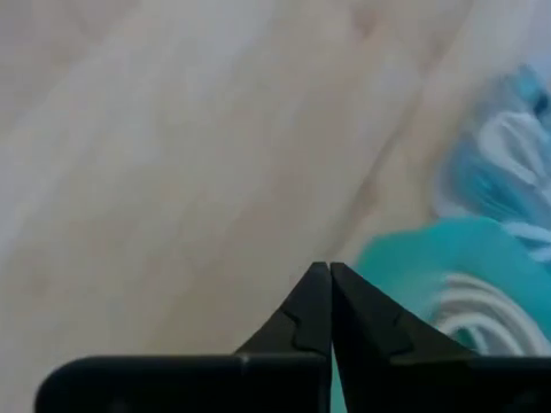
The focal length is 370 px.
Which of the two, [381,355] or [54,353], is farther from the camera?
[54,353]

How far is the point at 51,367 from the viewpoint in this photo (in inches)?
5.80

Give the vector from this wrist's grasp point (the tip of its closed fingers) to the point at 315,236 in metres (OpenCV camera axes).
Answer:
(0.006, -0.004, 0.084)

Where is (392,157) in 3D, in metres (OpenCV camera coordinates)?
(0.068, -0.028, 0.214)

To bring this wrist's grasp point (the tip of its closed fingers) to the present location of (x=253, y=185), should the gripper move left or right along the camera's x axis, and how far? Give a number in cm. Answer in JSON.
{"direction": "left", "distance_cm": 2.6}

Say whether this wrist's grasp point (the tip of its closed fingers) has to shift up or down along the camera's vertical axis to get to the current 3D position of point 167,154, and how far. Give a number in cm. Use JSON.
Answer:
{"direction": "up", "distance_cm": 4.3}

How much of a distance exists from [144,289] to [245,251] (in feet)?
0.156

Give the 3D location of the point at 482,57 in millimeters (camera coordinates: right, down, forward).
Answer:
(142, -102, 247)

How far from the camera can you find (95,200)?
0.156 m

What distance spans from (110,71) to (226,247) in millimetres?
91

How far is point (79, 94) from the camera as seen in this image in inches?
6.10

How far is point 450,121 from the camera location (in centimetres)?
23.4

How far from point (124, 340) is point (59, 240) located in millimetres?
49

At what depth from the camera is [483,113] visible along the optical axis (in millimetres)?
245

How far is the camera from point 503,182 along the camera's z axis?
239 millimetres

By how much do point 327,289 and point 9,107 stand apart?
14.1 centimetres

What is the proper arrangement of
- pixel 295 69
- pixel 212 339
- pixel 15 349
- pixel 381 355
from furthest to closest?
1. pixel 295 69
2. pixel 212 339
3. pixel 15 349
4. pixel 381 355

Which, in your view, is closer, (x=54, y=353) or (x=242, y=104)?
(x=54, y=353)

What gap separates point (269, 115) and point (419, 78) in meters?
0.105

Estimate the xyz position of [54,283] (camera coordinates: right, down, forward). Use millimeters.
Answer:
(-87, 31, 149)

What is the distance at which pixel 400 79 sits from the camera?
21.9 cm

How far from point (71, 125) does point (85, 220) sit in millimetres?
39

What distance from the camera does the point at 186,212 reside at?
16.9 centimetres

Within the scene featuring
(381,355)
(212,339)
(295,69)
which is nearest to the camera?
(381,355)

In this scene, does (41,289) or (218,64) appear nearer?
(41,289)

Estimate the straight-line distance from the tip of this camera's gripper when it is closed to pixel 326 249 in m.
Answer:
0.088

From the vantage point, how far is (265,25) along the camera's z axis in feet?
0.613
